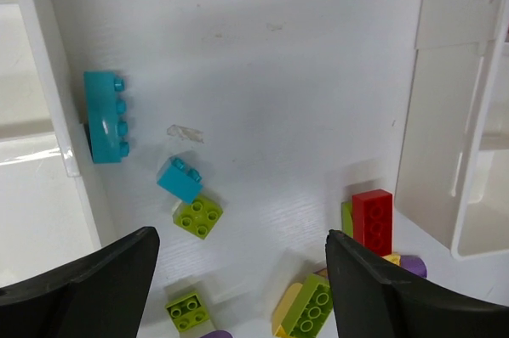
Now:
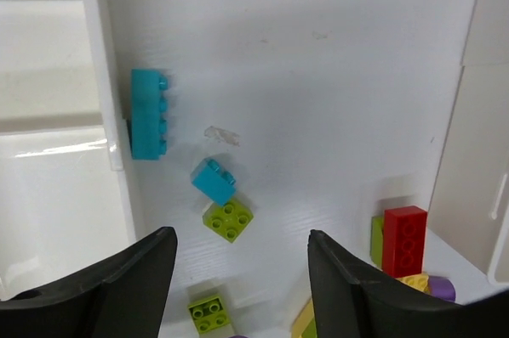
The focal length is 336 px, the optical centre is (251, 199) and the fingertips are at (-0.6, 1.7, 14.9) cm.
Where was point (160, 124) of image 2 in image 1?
[119, 126]
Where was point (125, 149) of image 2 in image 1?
[83, 154]
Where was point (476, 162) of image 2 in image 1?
[434, 143]
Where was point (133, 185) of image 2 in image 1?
[95, 190]
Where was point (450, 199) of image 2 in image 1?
[414, 179]
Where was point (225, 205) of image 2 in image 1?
[193, 202]
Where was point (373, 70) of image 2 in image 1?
[331, 59]
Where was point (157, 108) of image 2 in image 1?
[115, 110]
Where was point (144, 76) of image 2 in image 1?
[97, 79]
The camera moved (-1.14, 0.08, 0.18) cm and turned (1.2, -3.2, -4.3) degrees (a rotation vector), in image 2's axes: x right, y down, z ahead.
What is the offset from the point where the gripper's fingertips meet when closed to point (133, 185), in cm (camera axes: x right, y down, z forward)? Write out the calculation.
Match in image 1: (95, 190)
Lens distortion: small
With the camera's turn undone = (95, 190) rotated by (-1.2, 3.2, 4.3) degrees = (118, 186)
Shift in x = 118 − 133 = -15 px
Pixels from centre = 118 − 251 = -133 px
Depth = (focal length × move right − pixels from centre × move ahead) / shift = (336 × (-1.14) − (-133) × 0.18) / (-15) = (-383.04 − (-23.94)) / (-15) = -359.1 / (-15) = 23.9 cm
Right of the camera = (x − centre x) × depth / focal length = (133 − 251) × 23.9 / 336 = -8.4 cm
Down from the camera = (y − centre y) × depth / focal length = (185 − 199) × 23.9 / 336 = -1.0 cm
Offset = (right, down, depth) − fingertips = (-8.4, -1.0, 23.9) − (-0.6, 1.7, 14.9) = (-7.8, -2.7, 9.0) cm
Between the fingers? no
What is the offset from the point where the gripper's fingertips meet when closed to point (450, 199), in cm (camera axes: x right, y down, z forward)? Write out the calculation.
Match in image 1: (414, 179)
Lens distortion: small, but the shift is too small to rely on once the turn is undone
Depth ≈ 31.7 cm
Right of the camera ≈ 19.1 cm
Down from the camera ≈ 0.0 cm
Offset = (right, down, depth) − fingertips = (19.1, 0.0, 31.7) − (-0.6, 1.7, 14.9) = (19.7, -1.7, 16.8) cm
Between the fingers? no
